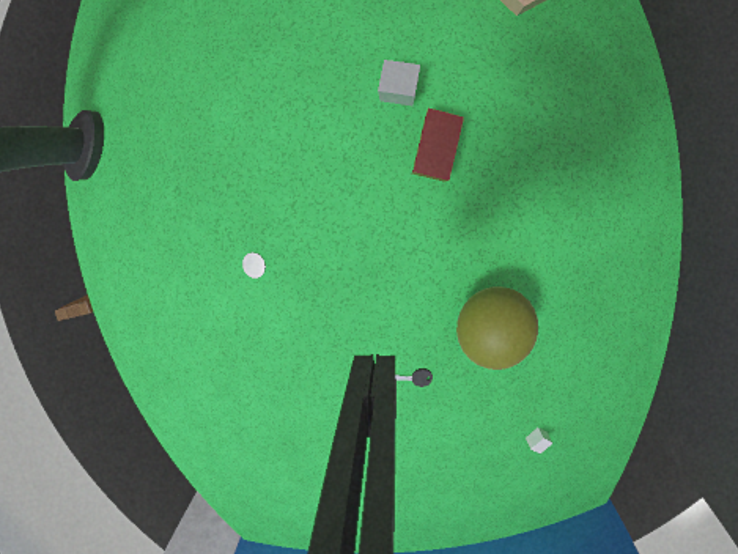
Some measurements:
| fingertips → the ball at (498, 328) | 11.7 cm. |
| offset from gripper axis to the coin at (254, 265) | 12.1 cm left, then 0.7 cm up. |
| fingers-to-key at (417, 376) vertical offset, gripper frame | 10.3 cm down. |
| jaw alignment to the block at (438, 145) | 3.6 cm right, then 10.0 cm up. |
| the block at (538, 439) left-right relation to gripper | Right. |
| offset to the block at (398, 82), gripper frame | 0.9 cm right, then 14.8 cm up, then 12.2 cm forward. |
| tool tip to pixel (433, 436) | 24.5 cm. |
| the key at (417, 376) side-to-side offset relative to the gripper | 2.6 cm right. |
